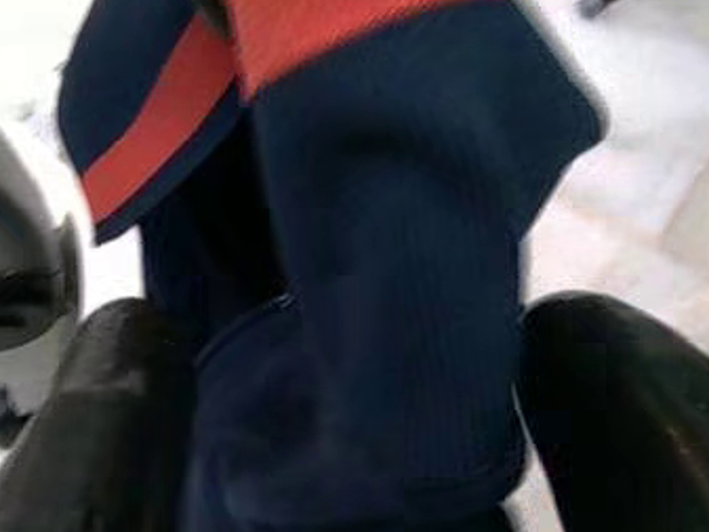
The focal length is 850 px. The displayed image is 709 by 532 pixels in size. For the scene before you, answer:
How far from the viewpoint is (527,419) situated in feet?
0.327

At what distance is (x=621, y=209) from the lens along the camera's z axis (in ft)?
3.105

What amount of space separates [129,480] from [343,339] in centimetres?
2.4

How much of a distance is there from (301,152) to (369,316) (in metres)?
0.016

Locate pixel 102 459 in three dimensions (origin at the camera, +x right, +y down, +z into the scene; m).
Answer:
(-0.020, 0.016, 0.066)

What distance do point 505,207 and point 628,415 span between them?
0.022 meters

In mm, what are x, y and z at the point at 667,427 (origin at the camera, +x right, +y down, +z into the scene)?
(26, 13, 72)

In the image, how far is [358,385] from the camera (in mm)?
82

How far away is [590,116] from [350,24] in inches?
1.14

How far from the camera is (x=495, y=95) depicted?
0.074 meters

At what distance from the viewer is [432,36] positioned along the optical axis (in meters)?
0.073

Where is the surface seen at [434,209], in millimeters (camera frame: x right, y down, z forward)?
(6, -5, 70)

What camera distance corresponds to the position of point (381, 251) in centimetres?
7.3

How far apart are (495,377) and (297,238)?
0.86 inches

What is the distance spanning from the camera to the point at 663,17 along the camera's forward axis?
3.473 feet

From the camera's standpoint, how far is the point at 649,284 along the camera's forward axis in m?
0.912

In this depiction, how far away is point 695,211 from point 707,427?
3.092 ft

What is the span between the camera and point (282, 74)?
2.97 inches
